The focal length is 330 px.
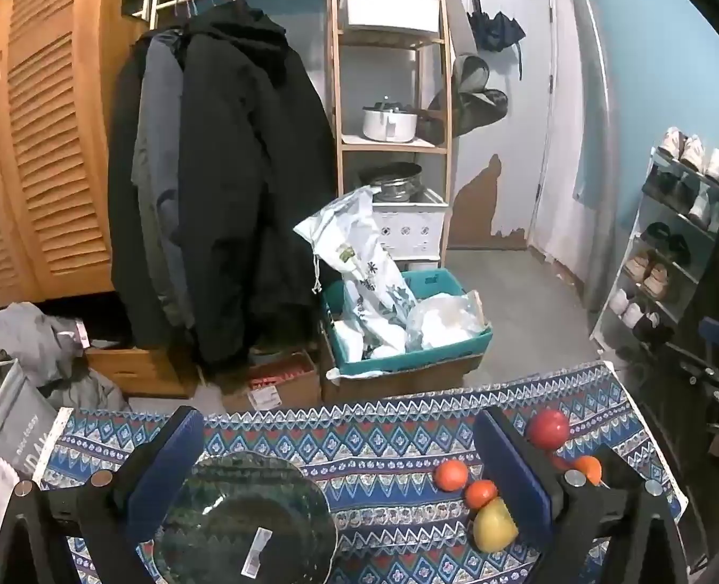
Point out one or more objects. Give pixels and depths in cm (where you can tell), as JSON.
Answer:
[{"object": "patterned blue tabletop", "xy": [382, 434], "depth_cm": 45.5}, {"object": "dark green glass plate", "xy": [244, 535]}]

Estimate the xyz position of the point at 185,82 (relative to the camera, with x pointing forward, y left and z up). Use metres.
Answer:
(0.441, 0.304, 0.388)

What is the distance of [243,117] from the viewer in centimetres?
52.1

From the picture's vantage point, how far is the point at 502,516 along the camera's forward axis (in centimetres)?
29.6

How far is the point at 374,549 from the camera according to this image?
11.90 inches

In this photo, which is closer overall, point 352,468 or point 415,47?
point 352,468

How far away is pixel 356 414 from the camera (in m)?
0.473

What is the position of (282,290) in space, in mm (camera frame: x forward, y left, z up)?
(716, 171, 4)

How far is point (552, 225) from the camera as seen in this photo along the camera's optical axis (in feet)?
5.606

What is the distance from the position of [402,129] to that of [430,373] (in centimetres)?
61.0

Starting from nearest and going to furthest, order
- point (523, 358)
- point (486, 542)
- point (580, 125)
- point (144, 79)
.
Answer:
point (486, 542) < point (144, 79) < point (523, 358) < point (580, 125)

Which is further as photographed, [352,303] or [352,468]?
[352,303]

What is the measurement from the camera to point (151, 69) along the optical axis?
425 mm

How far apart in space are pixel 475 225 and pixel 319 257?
4.786 feet

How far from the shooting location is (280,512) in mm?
350

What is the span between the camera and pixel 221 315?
2.006 feet

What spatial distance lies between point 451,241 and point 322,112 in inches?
49.73

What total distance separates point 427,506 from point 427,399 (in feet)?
0.585
